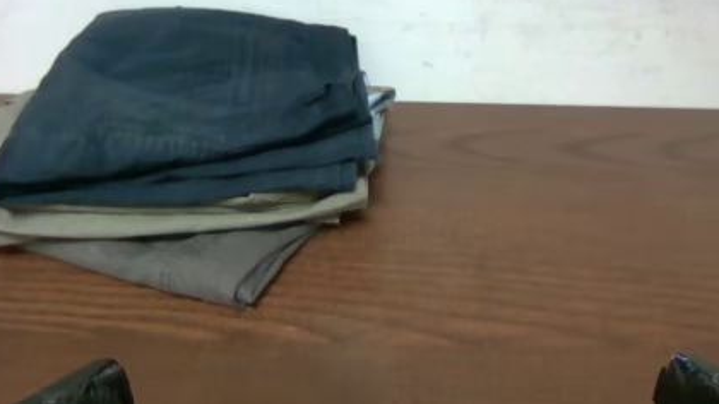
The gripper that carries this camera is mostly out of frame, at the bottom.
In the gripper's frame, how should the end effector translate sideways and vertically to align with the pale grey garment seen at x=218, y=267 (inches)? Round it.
4 to the left, 5 down

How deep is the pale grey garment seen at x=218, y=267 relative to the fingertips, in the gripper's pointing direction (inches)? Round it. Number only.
8

